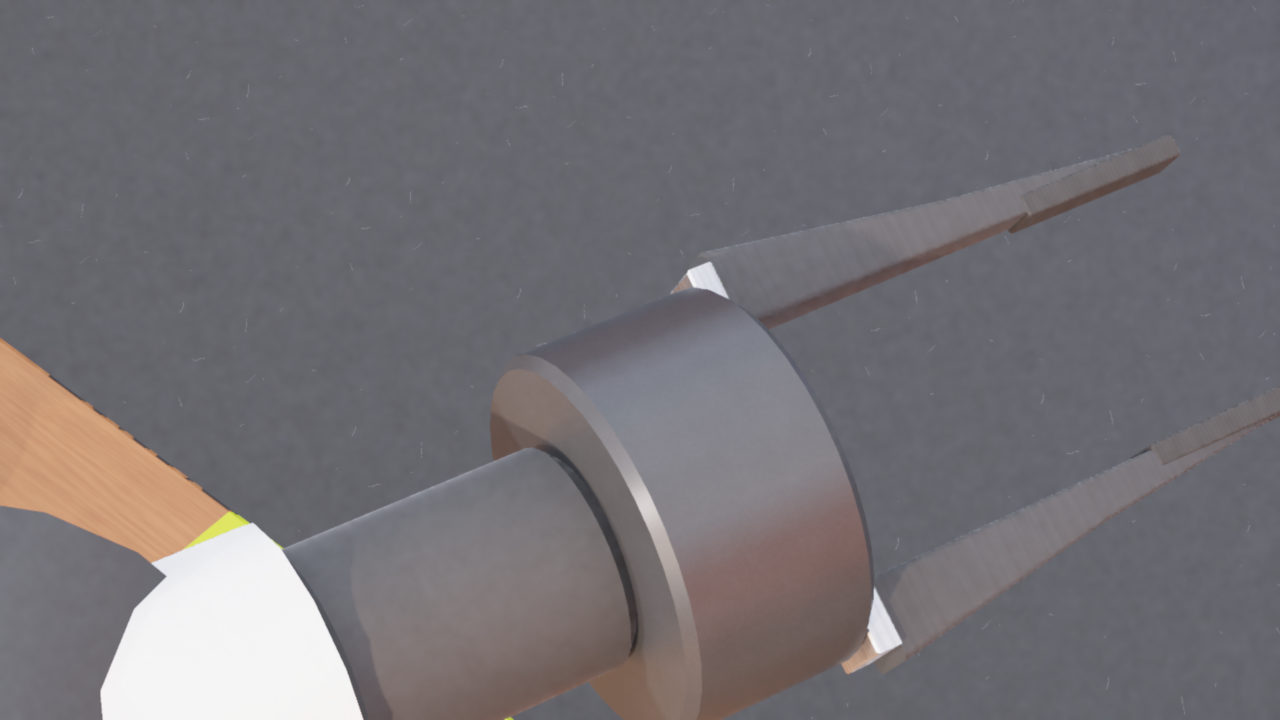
The distance from the camera to the spot at (x=427, y=307) is 73.2 inches.
Out of the spot at (x=1114, y=428) and the spot at (x=498, y=658), closest to the camera is the spot at (x=498, y=658).
The distance from the camera to the spot at (x=211, y=565) is 20.4 inches.
From where the picture was taken, the spot at (x=441, y=718) is about 20.8 inches away.
Measured point to point, the spot at (x=441, y=718) and the spot at (x=498, y=658) are 0.6 inches apart.
The z-distance from the camera to the spot at (x=693, y=696) is 21.2 inches.
The estimated depth of the spot at (x=1050, y=267) from the camera is 74.7 inches.
